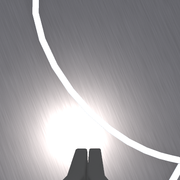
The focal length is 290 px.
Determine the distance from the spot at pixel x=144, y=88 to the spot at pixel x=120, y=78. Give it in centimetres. Close to 2.0 cm.
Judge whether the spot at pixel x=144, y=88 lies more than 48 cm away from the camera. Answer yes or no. no
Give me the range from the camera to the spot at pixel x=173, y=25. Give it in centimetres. Estimated at 23.3 cm.
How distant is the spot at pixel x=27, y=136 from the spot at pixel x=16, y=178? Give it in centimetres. ~3.0 cm
